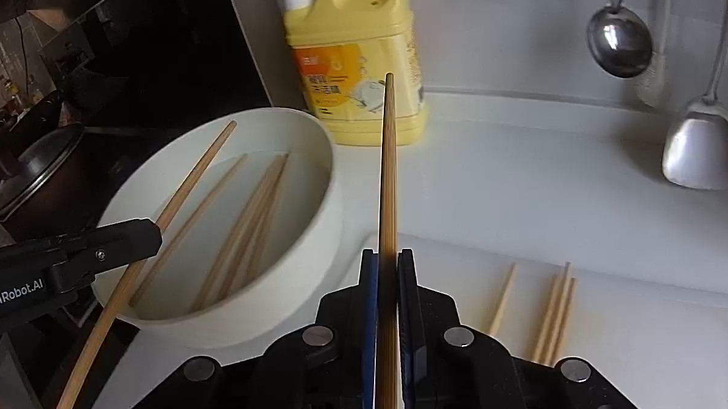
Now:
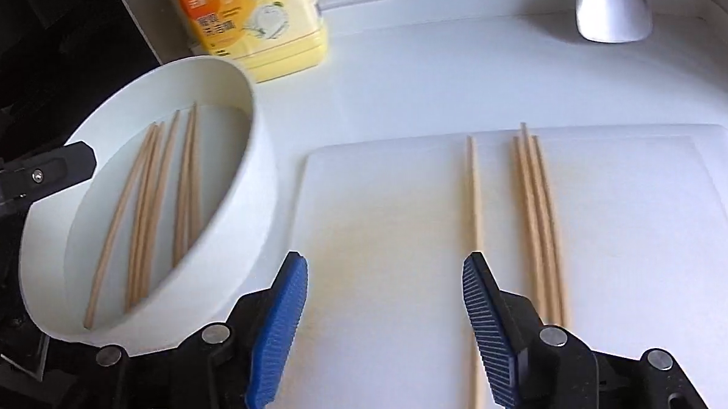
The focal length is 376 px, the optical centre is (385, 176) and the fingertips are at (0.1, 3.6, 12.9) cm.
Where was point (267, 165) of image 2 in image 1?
[331, 230]
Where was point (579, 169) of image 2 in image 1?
[602, 320]
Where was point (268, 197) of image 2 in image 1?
[325, 259]
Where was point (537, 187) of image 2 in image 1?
[553, 329]
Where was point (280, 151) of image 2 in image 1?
[349, 220]
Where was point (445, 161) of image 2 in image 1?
[483, 280]
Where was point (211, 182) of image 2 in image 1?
[280, 229]
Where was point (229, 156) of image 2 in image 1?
[303, 210]
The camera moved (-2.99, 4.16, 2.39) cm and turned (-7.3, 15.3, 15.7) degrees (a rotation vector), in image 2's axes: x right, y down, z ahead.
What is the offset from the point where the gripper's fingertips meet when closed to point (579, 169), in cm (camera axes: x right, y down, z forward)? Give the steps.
Match in image 1: (602, 320)
Lens distortion: too large to triangulate
Depth ≈ 24.9 cm
Right of the camera ≈ 14.2 cm
Down from the camera ≈ -0.5 cm
Offset = (right, down, depth) − fingertips = (14.2, -0.5, 24.9) − (0.1, 3.6, 12.9) = (14.1, -4.1, 12.0) cm
Is that point where the fingertips would close? no
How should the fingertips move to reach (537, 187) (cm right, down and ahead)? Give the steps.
Match in image 1: (553, 329)
Lens distortion: too large to triangulate
Depth ≈ 24.0 cm
Right of the camera ≈ 10.3 cm
Down from the camera ≈ 0.7 cm
Offset = (right, down, depth) − fingertips = (10.3, 0.7, 24.0) − (0.1, 3.6, 12.9) = (10.2, -2.9, 11.1) cm
Is that point where the fingertips would close? no
